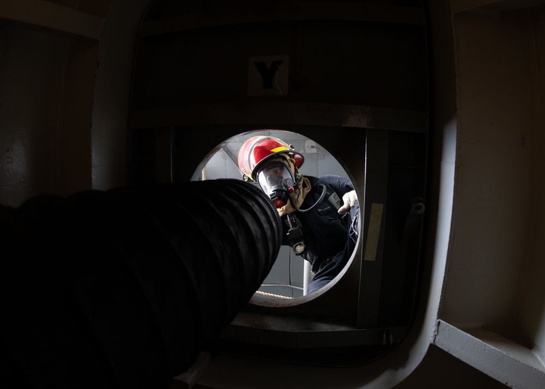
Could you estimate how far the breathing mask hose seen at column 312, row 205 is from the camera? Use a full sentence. The breathing mask hose seen at column 312, row 205 sits 194.9 cm from the camera.
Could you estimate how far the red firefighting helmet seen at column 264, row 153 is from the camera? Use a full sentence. The red firefighting helmet seen at column 264, row 153 sits 193.7 cm from the camera.
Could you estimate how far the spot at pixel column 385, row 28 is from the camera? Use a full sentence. The spot at pixel column 385, row 28 sits 111.7 cm from the camera.
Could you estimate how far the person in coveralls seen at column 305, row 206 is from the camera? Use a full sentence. The person in coveralls seen at column 305, row 206 sits 200.3 cm from the camera.
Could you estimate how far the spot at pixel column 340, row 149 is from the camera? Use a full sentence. The spot at pixel column 340, row 149 sits 118.7 cm from the camera.
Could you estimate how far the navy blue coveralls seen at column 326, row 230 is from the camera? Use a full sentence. The navy blue coveralls seen at column 326, row 230 sits 191.1 cm from the camera.
